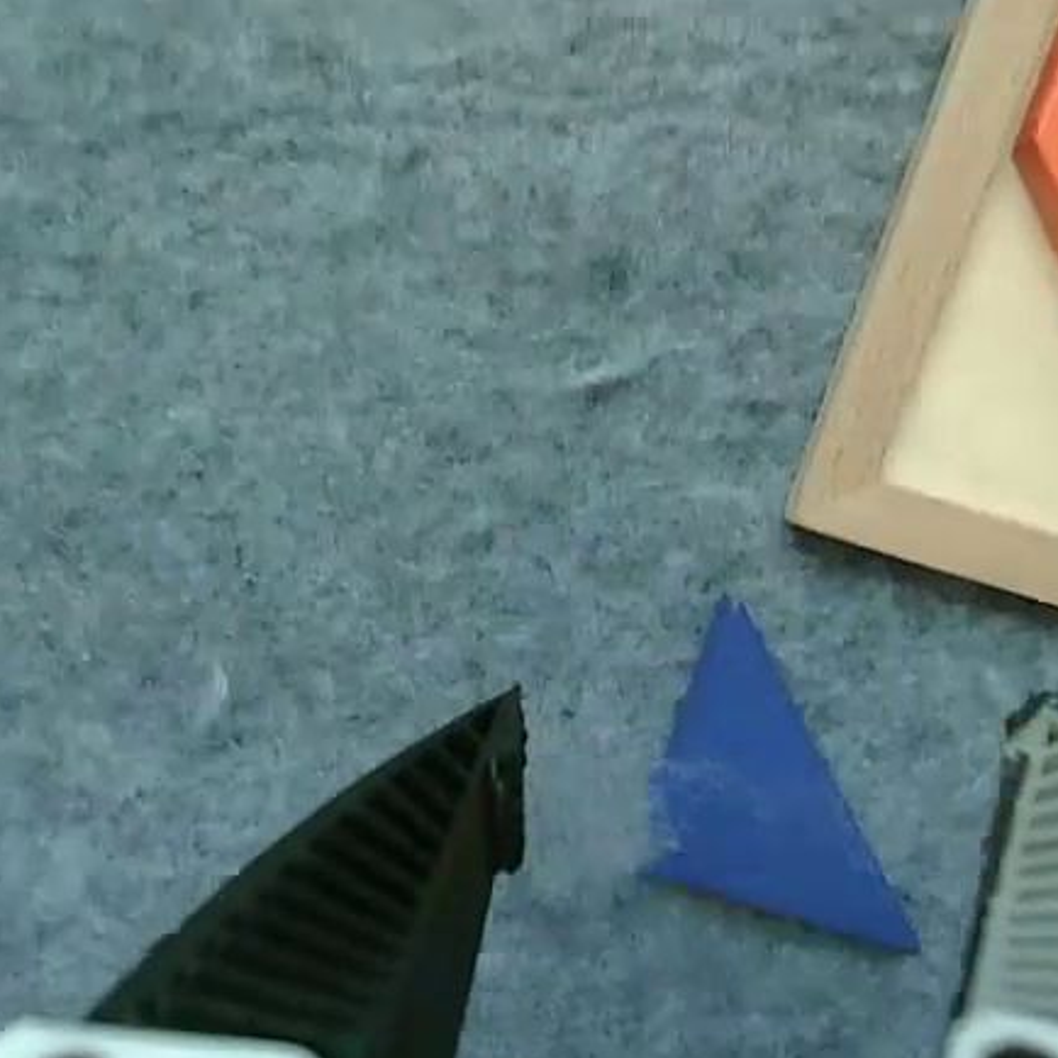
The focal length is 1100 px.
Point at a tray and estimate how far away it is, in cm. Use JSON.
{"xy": [881, 442], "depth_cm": 15.9}
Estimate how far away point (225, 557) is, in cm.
17.6
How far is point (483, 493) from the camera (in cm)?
17.1
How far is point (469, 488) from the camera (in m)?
0.171
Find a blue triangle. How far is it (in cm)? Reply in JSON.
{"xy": [769, 817], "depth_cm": 16.9}
